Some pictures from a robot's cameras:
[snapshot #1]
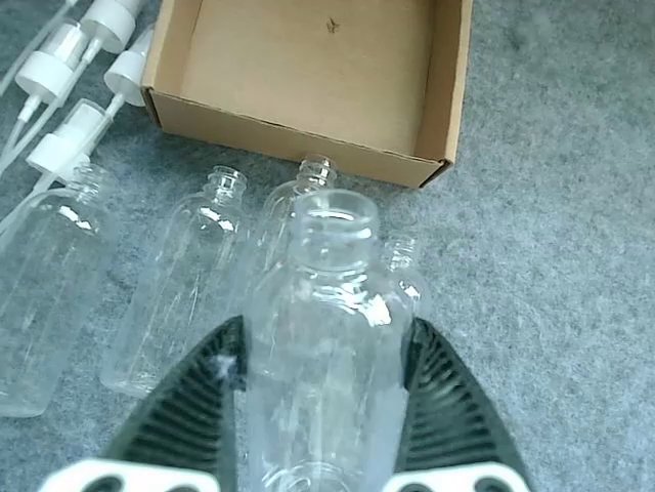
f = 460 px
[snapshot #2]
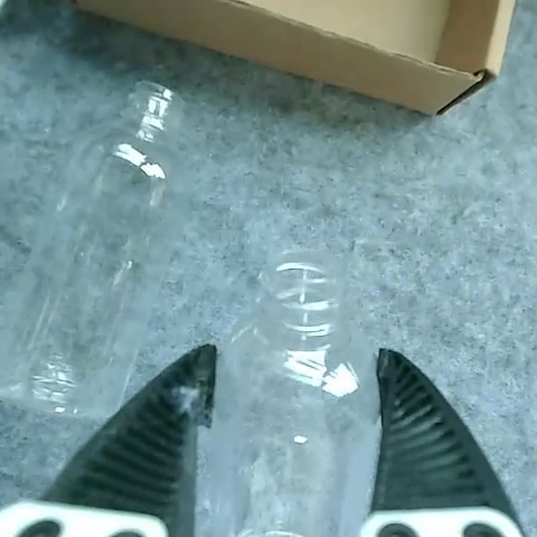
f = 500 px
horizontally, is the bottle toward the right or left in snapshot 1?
left
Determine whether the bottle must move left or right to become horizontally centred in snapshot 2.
right
